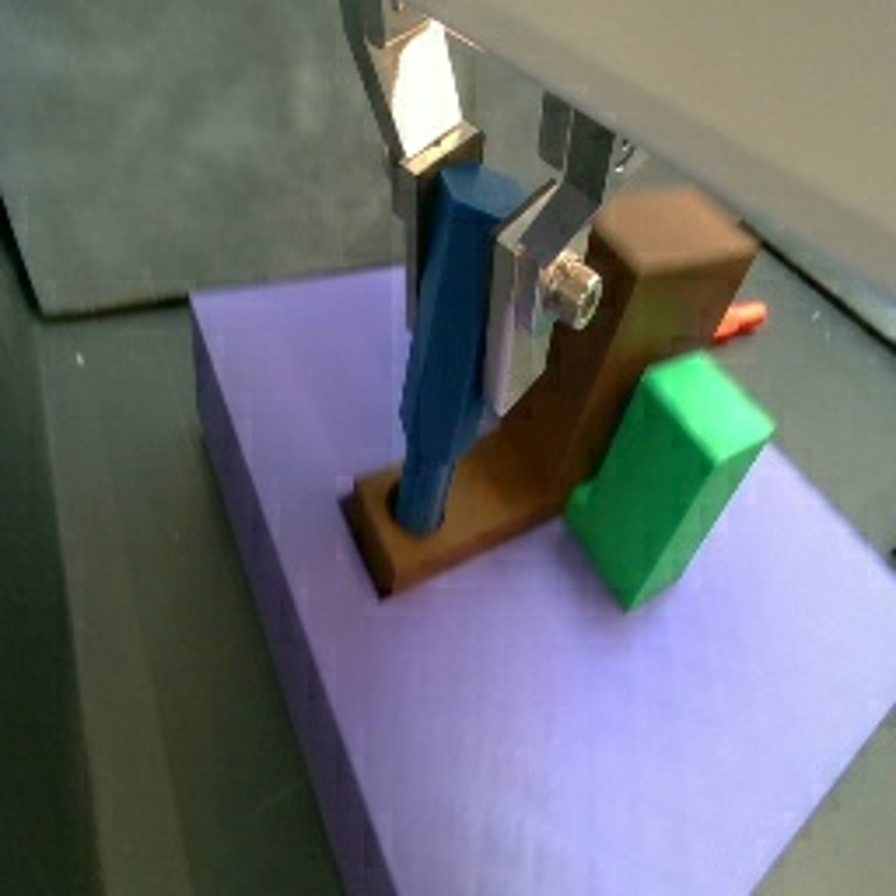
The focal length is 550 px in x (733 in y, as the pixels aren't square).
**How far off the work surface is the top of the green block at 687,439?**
11 cm

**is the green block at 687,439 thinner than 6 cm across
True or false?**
true

